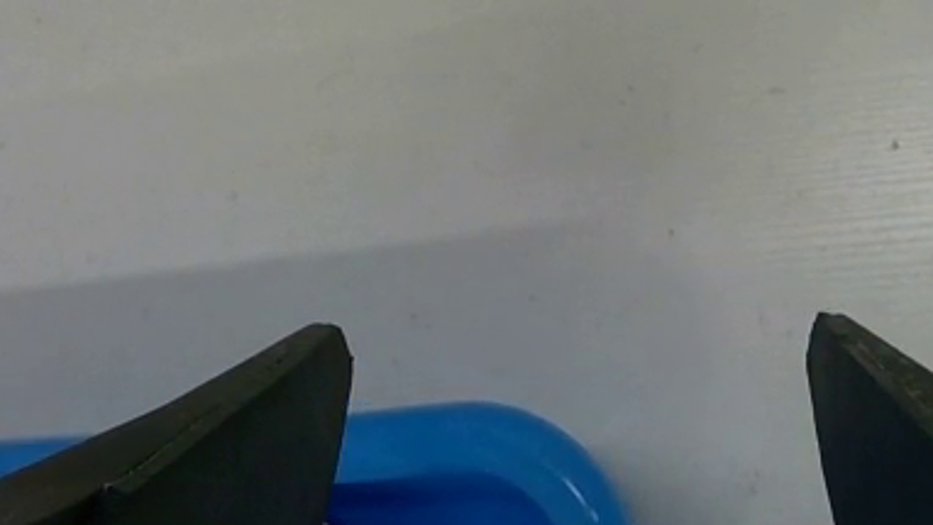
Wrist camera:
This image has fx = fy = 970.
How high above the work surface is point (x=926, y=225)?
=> 0.0 centimeters
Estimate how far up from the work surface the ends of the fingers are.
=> 20.8 centimeters
